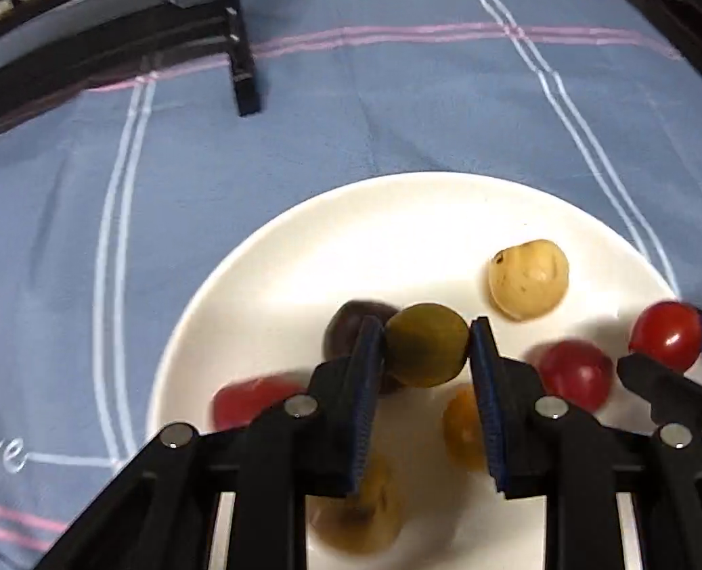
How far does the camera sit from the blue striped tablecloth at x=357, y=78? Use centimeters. 26.7 centimeters
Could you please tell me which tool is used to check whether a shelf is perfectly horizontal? A spirit level.
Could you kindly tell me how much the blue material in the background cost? I'm sorry, but I can't tell its price from the photo.
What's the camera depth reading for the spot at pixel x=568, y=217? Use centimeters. 18.8 centimeters
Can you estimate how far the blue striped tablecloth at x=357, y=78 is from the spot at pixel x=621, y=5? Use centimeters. 35.8 centimeters
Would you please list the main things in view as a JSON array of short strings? ["white plate", "blue cloth with white and pink lines", "black gripper jaws", "round yellow-green item", "round red items", "pale tan round item", "dark round item", "orange item", "blurry yellowish item"]
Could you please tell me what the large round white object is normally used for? It is normally used for serving or holding food.
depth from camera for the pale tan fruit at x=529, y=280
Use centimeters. 17.2 centimeters
